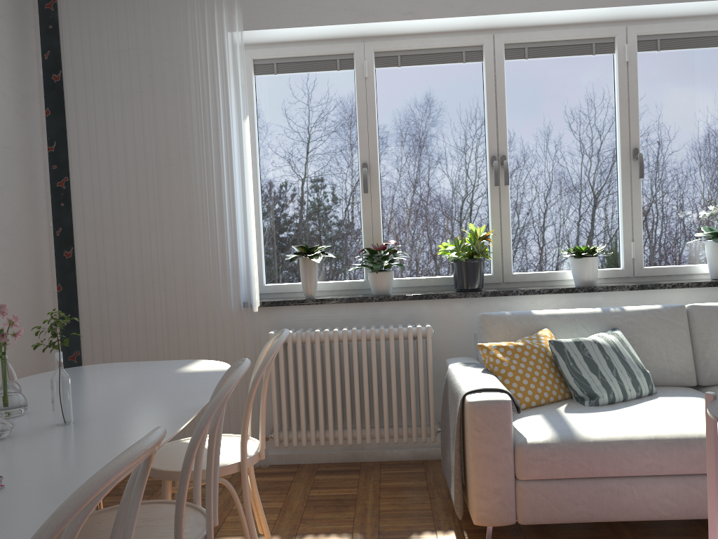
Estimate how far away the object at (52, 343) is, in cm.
159.4
